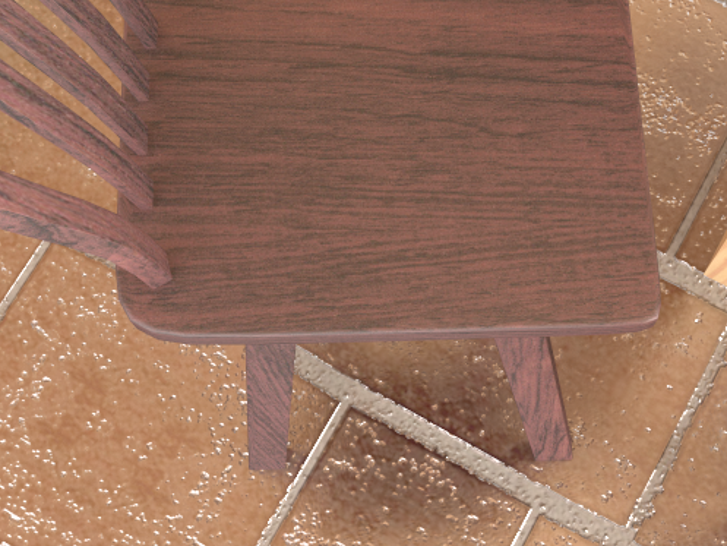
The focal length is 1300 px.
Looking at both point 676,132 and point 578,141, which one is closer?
point 578,141

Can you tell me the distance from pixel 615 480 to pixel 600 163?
34.3 inches

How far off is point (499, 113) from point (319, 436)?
35.0 inches

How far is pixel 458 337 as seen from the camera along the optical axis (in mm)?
1017

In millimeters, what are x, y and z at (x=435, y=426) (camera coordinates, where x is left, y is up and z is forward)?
(-100, -215, 1839)

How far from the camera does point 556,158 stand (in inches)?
40.7

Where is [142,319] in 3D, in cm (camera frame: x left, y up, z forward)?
(17, -4, 101)

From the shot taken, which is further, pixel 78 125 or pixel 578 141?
pixel 578 141

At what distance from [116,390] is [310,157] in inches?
36.6

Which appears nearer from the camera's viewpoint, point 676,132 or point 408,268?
point 408,268

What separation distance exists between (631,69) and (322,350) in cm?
91

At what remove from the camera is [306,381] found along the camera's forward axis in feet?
6.13

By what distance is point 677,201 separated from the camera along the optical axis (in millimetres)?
1915

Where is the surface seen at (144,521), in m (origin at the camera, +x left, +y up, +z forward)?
(0.31, -0.35, 1.82)

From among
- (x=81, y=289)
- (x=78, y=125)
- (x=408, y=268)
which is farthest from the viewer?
(x=81, y=289)

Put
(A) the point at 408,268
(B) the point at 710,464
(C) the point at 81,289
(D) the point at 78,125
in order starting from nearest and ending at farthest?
(D) the point at 78,125, (A) the point at 408,268, (B) the point at 710,464, (C) the point at 81,289

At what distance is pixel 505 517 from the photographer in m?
1.80

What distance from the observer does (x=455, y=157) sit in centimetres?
104

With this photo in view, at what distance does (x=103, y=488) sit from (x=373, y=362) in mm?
423

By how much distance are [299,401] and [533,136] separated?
899 mm

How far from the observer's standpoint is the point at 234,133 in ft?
3.46

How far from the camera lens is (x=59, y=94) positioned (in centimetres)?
202

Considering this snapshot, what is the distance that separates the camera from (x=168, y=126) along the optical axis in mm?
1061
